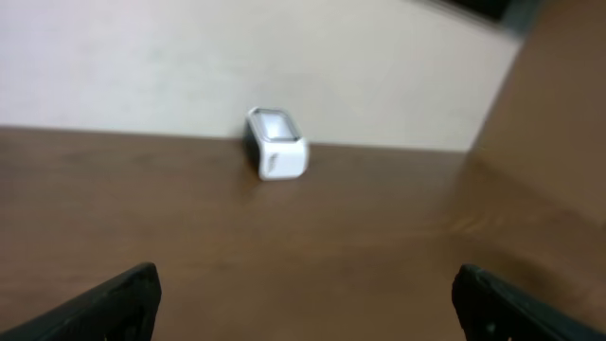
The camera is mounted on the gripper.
Query: what is distance of pixel x=463, y=184 to the camera
(Unit: m)
Result: 0.768 metres
Query: Estimate the camera's range to pixel x=242, y=73. (Unit: m)
Result: 0.587 metres
Query: Estimate the distance that separates pixel x=383, y=17 and pixel x=115, y=255. (Unit: m)
Result: 0.652 metres
Query: Quick check: how far is pixel x=173, y=296 from pixel x=242, y=73 (m)?
Result: 0.426 metres
